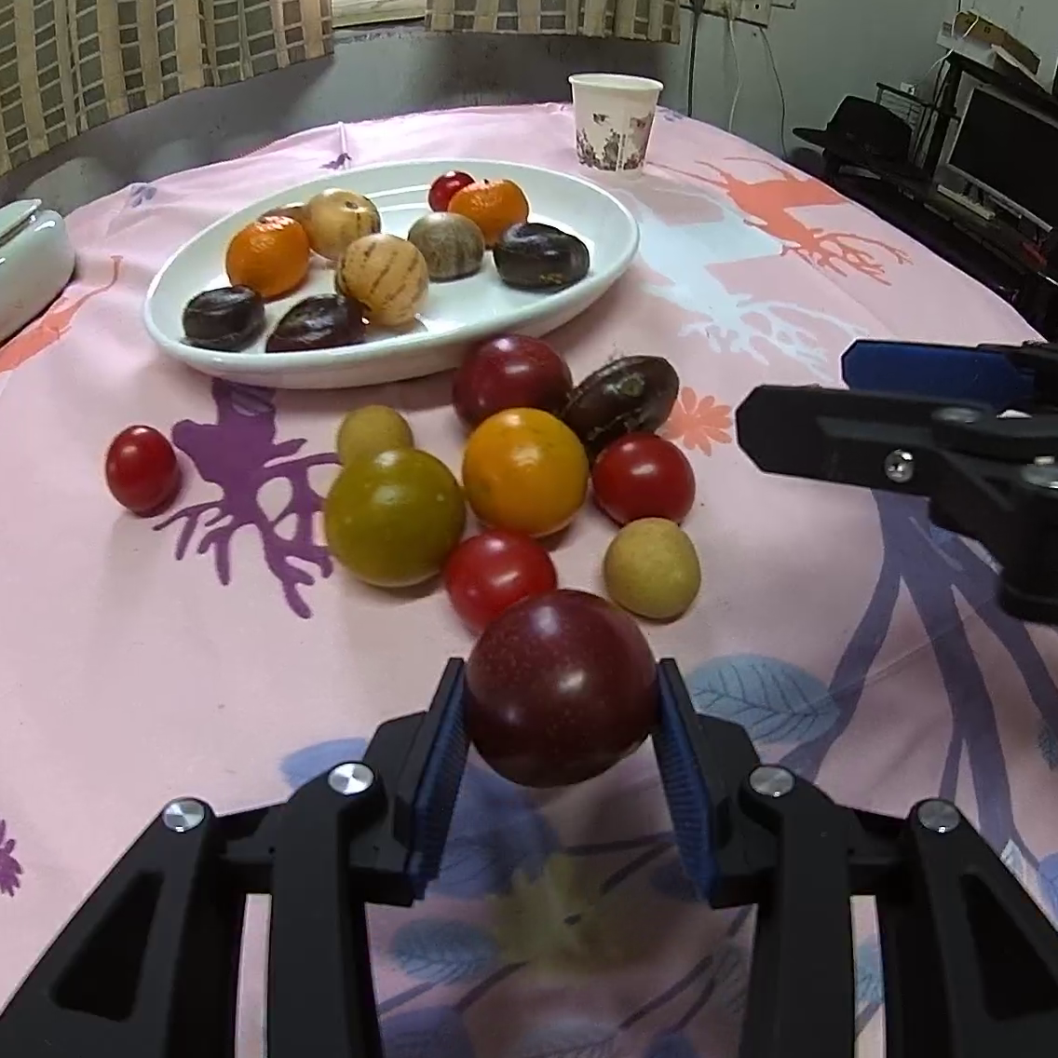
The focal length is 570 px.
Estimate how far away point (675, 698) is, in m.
0.099
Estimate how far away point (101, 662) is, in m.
0.135
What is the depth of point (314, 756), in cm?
12.9
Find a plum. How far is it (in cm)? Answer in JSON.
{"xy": [560, 685], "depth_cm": 9.6}
